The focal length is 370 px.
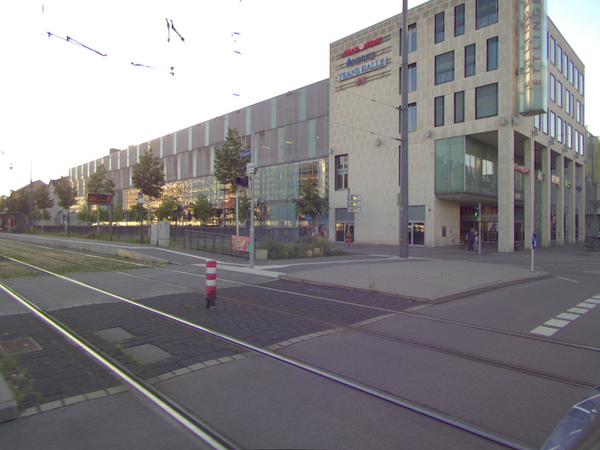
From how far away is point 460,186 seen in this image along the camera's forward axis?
31.2m

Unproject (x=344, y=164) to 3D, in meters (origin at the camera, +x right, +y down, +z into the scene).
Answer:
(4.72, -6.16, 39.55)

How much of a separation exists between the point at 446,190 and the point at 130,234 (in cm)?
2651

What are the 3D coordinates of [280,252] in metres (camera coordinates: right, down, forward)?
(-0.93, 1.25, 17.48)

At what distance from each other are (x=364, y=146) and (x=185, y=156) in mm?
34937

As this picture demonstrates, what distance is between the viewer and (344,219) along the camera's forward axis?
39.1 meters

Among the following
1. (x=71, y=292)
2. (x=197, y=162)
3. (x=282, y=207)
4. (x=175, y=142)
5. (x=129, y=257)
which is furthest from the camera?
(x=175, y=142)

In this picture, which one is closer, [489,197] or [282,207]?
[489,197]

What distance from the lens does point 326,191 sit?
41073 millimetres

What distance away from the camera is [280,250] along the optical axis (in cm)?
1762

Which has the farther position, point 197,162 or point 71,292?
point 197,162

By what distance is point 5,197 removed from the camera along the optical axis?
193 feet

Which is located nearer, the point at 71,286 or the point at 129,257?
the point at 71,286

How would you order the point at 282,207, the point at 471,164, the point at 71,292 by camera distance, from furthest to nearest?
the point at 282,207
the point at 471,164
the point at 71,292

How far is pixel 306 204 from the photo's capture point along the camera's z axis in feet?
123

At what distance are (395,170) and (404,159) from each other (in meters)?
16.4

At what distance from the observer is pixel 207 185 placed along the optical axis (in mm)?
56752

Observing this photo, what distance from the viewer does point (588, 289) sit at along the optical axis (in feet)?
29.2

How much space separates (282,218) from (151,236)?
2477 cm

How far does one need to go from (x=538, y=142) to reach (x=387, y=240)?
53.7 feet

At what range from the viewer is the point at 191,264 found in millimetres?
13025

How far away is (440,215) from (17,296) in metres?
31.6

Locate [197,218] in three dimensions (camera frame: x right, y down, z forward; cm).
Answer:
(-1634, -96, 5862)
